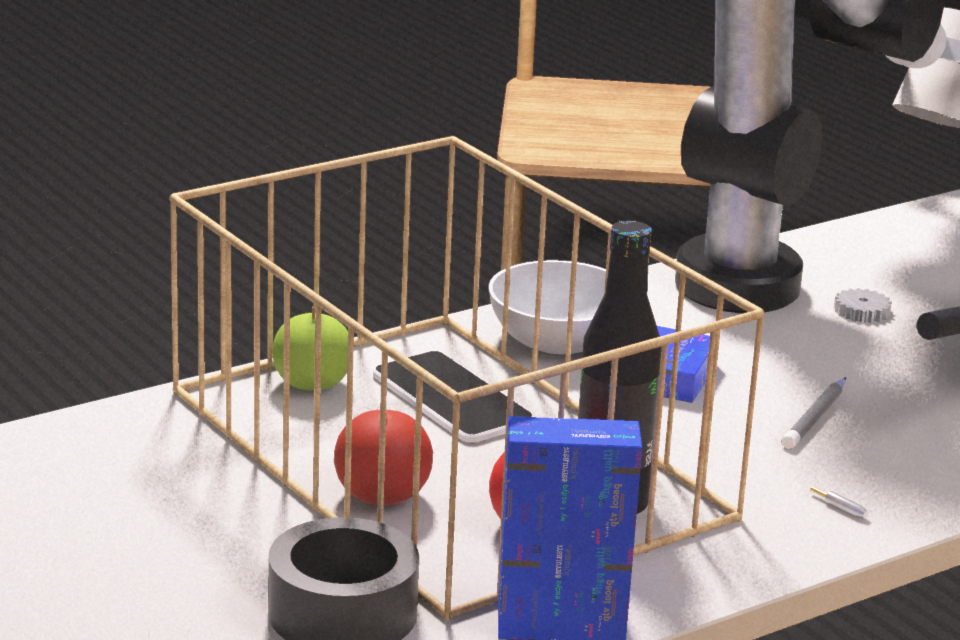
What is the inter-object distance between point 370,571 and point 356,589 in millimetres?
85

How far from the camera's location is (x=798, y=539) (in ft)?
5.840

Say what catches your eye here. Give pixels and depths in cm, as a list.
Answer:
- gear (862, 305): 214.8 cm
- marker (812, 414): 194.5 cm

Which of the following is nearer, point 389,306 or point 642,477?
point 642,477

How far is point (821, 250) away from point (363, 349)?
1.681 feet

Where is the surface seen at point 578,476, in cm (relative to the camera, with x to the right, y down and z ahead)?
(6.7, 10.7, 158.0)

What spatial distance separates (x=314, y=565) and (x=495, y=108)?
3.687 m

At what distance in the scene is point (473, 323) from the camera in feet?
6.749

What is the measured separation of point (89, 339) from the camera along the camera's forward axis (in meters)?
4.131

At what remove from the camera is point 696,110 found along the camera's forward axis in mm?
2123

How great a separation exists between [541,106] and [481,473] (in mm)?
2190

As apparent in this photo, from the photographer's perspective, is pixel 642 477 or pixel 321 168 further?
pixel 321 168

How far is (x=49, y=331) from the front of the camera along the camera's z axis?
415.3 centimetres

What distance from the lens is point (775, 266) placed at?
216.3 centimetres

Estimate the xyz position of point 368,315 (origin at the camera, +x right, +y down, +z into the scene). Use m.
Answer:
(-0.205, -0.008, 4.272)

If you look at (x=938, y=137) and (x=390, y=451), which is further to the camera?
(x=938, y=137)

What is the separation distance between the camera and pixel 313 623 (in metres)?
1.603

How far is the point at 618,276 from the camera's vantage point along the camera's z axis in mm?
1729
